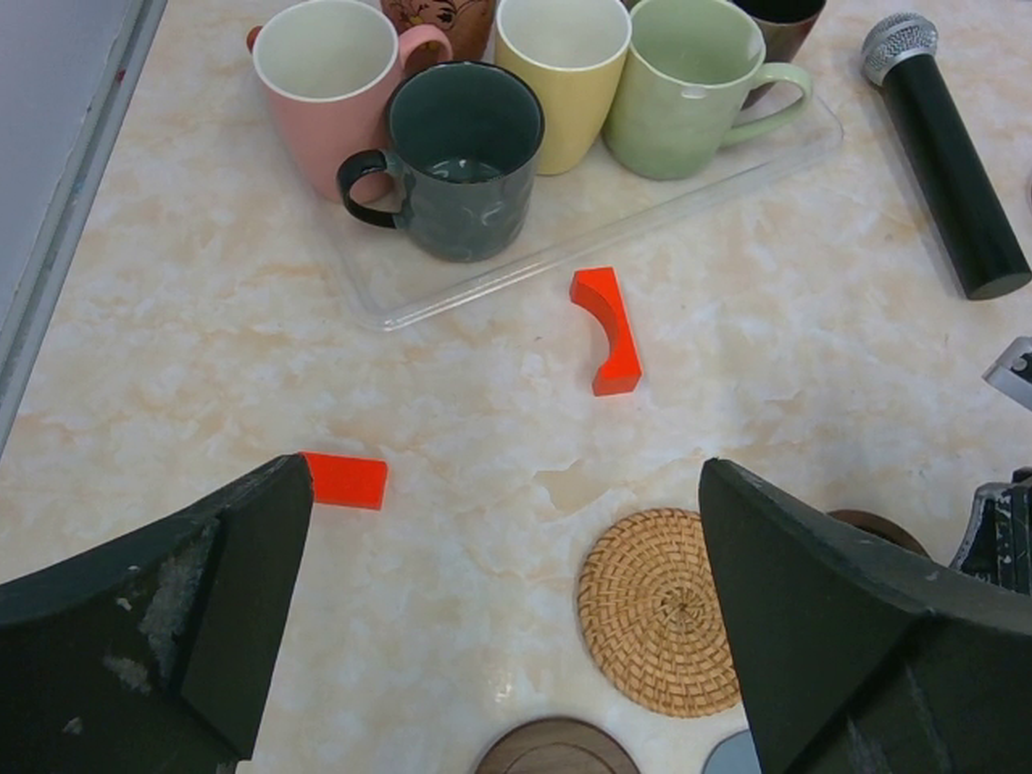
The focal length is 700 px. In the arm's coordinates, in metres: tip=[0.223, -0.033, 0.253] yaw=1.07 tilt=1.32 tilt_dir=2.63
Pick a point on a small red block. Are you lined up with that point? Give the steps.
Small red block: at (349, 476)
Going straight down, the gripper lands at: (479, 625)
Error right in the picture ≈ -0.073 m
Error up in the picture ≈ 0.077 m
Picture right, in the arm's axes = (cos(yaw), sin(yaw)) = (cos(1.07), sin(1.07)) = (0.480, 0.877)
Picture up, in the arm's axes = (-sin(yaw), cos(yaw)) = (-0.877, 0.480)
Move = error right · picture right + error up · picture up = -0.073 · (0.480, 0.877) + 0.077 · (-0.877, 0.480) = (-0.103, -0.027) m
New position = tip + move = (0.223, -0.033) + (-0.103, -0.027) = (0.120, -0.060) m
Length of the move = √((-0.103)² + (-0.027)²) = 0.106 m
Lined up (within 0.02 m)? 0.106 ≥ 0.02, so no
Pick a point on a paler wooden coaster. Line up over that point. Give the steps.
Paler wooden coaster: at (647, 589)
Going straight down, the gripper lands at: (479, 625)
Error right in the picture ≈ 0.090 m
Error up in the picture ≈ 0.019 m
Picture right, in the arm's axes = (cos(yaw), sin(yaw)) = (cos(1.07), sin(1.07)) = (0.480, 0.877)
Picture up, in the arm's axes = (-sin(yaw), cos(yaw)) = (-0.877, 0.480)
Move = error right · picture right + error up · picture up = 0.090 · (0.480, 0.877) + 0.019 · (-0.877, 0.480) = (0.027, 0.088) m
New position = tip + move = (0.223, -0.033) + (0.027, 0.088) = (0.250, 0.055) m
Length of the move = √(0.027² + 0.088²) = 0.092 m
Lined up before the move (within 0.02 m)? 0.092 ≥ 0.02, so no
